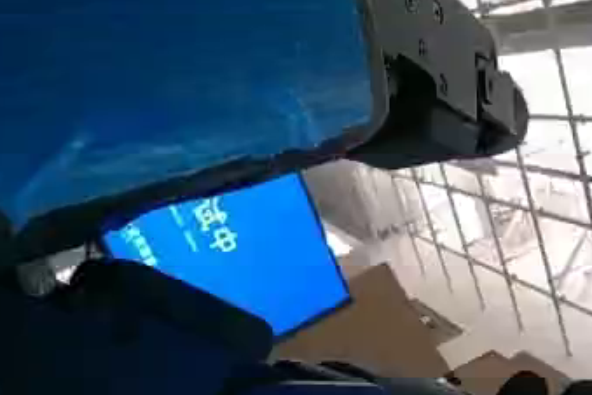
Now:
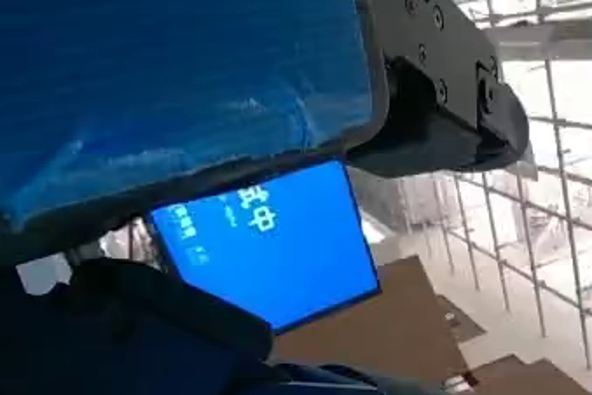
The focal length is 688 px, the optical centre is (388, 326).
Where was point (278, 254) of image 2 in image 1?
[245, 274]
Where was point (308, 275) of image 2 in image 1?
[276, 292]
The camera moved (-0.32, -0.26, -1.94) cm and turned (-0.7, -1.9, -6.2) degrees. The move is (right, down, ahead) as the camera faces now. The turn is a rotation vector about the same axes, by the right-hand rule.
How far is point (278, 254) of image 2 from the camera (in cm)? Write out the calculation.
In image 1: (245, 274)
Lens distortion: small
Without the rotation = (245, 274) rotated by (0.7, 1.9, 6.2) degrees = (275, 252)
Shift in x = 275 - 278 = -3 px, too small to triangulate
Depth ≈ 107.4 cm
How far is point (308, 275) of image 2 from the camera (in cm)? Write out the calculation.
In image 1: (276, 292)
Lens distortion: small
Without the rotation = (276, 292) rotated by (0.7, 1.9, 6.2) degrees = (304, 273)
Shift in x = 304 - 308 = -4 px, too small to triangulate
Depth ≈ 109.4 cm
